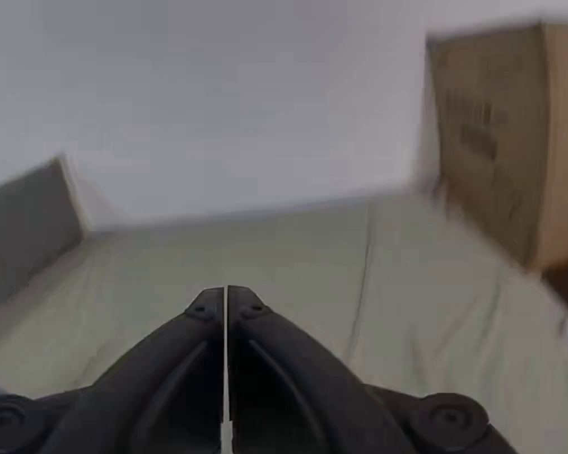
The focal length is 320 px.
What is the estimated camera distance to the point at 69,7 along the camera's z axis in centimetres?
83.9

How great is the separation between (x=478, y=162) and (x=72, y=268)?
4.444 ft

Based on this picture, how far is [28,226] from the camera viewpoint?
92.9cm

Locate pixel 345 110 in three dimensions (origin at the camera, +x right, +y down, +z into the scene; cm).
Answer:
(21.9, -38.5, 102.6)

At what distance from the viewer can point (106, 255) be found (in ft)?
3.46

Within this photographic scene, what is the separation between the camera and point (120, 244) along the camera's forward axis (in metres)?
1.12

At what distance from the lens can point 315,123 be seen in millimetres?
1050

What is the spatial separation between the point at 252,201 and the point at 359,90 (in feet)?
1.82

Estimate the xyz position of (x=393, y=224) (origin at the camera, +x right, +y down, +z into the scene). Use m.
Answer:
(0.325, 0.001, 0.924)

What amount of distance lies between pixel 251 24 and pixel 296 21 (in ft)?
0.50

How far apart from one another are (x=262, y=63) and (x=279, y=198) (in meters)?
0.49

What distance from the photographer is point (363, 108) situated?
102.1 centimetres

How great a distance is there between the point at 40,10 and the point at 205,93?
0.87 meters

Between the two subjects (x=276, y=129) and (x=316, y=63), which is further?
(x=276, y=129)

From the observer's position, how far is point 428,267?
715mm

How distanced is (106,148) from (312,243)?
2.946 feet

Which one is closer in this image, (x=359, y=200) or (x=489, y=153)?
(x=489, y=153)

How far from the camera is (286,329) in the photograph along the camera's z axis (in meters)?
0.09

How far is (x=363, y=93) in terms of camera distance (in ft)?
3.27

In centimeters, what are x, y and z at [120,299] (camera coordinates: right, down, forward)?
(-43.8, 21.8, 79.4)
